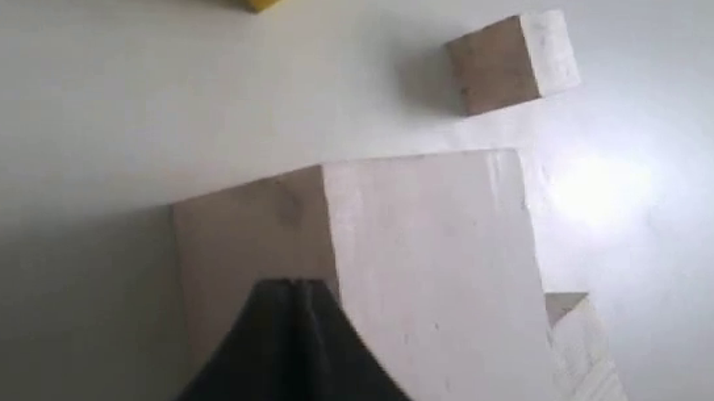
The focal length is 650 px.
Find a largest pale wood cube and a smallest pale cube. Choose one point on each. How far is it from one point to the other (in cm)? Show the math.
Largest pale wood cube: pixel (420, 242), depth ≈ 16.5 cm
Smallest pale cube: pixel (513, 62), depth ≈ 29.3 cm
Gap in the image plane ≈ 9.3 cm
Depth gap = 29.3 − 16.5 = 12.8 cm
Distance = √(gap in the image plane² + depth gap²) = √(9.3² + 12.8²) = 15.8 cm
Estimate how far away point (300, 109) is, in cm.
25.1
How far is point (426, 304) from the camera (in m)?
0.16
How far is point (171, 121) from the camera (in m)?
0.22
